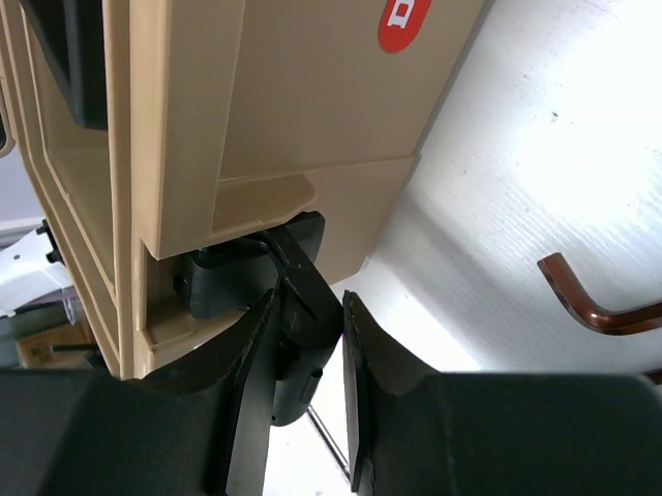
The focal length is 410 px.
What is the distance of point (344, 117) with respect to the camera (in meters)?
0.171

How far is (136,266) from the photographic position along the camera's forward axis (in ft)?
0.476

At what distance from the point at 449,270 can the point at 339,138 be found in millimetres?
116

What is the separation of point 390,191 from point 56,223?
239 mm

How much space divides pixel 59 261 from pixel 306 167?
41.4 cm

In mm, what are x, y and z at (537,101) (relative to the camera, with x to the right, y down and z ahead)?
(97, -72, 189)

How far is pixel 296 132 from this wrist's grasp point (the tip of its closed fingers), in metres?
0.065

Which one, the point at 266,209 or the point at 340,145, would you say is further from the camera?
the point at 340,145

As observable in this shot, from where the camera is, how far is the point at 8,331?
3.143 m

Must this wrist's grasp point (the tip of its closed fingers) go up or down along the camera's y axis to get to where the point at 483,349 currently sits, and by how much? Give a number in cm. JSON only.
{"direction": "down", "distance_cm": 4.1}

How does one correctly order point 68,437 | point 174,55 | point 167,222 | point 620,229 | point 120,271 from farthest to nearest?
point 620,229 > point 120,271 > point 167,222 > point 174,55 > point 68,437

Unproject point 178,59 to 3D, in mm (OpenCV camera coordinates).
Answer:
(-35, -44, 91)

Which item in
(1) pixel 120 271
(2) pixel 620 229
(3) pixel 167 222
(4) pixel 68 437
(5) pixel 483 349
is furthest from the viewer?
(5) pixel 483 349

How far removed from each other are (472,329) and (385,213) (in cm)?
9.0

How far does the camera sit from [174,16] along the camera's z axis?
0.086 meters

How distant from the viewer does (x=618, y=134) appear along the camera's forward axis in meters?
0.169

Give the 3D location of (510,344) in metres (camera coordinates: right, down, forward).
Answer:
(0.102, 0.052, 0.230)

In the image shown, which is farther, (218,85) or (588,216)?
(588,216)

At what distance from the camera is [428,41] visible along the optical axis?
179mm

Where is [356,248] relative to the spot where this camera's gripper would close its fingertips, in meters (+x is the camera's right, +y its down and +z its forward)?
(0.023, -0.020, 0.120)

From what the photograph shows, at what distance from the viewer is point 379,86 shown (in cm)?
17.4

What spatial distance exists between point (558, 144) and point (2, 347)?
4046mm

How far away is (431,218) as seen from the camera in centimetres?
25.1

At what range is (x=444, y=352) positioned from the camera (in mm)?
268

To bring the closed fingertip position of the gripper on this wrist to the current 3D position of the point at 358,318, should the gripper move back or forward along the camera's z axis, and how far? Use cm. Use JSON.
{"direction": "back", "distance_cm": 3.7}

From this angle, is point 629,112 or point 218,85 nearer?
point 218,85

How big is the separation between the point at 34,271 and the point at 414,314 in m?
0.424
